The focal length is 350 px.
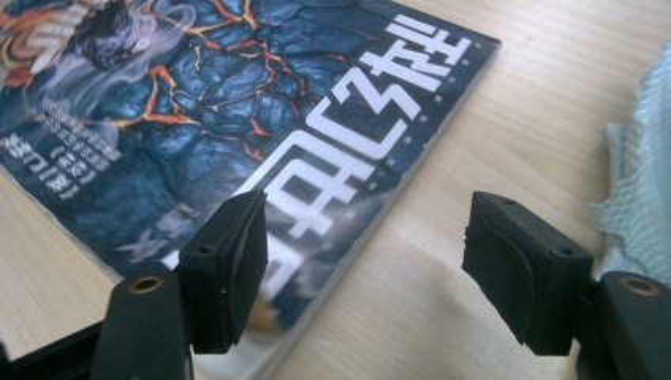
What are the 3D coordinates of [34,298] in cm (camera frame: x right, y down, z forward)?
(-11.7, 4.2, 13.3)

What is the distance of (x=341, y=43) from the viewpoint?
6.88 inches

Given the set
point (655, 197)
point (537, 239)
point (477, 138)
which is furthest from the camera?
point (477, 138)

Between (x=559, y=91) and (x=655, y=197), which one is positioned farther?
(x=559, y=91)

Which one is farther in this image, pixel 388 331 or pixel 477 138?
pixel 477 138

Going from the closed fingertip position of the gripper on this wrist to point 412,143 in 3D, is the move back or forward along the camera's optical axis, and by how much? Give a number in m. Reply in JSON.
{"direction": "forward", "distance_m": 0.034}

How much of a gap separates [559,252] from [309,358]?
0.285ft

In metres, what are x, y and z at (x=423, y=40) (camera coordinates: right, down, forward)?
(0.044, -0.075, 0.172)

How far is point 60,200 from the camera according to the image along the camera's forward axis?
0.474ft

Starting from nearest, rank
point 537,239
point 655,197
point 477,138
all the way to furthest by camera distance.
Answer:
point 537,239, point 655,197, point 477,138

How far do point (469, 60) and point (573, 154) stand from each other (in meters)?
0.06

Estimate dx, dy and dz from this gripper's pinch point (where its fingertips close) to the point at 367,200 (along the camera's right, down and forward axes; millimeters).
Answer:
(4, -2, 24)

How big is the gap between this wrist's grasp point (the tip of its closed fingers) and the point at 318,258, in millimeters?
28

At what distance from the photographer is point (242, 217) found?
8.0 cm

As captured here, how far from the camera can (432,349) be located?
0.12 meters

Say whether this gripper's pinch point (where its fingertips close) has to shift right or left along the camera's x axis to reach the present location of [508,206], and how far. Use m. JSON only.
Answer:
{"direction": "right", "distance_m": 0.033}

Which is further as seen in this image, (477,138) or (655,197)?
(477,138)

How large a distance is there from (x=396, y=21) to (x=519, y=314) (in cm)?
15.7

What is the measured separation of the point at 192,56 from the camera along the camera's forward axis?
17.8 cm

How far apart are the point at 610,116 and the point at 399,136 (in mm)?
95

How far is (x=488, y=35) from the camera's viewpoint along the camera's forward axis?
172 mm

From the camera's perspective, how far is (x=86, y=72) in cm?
17.9

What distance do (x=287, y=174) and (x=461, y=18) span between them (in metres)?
0.13

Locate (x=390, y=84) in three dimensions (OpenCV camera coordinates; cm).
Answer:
(2.6, -4.9, 16.1)

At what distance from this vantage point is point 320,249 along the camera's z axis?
128 mm

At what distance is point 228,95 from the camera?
0.16 metres

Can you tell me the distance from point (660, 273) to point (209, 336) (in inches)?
5.58
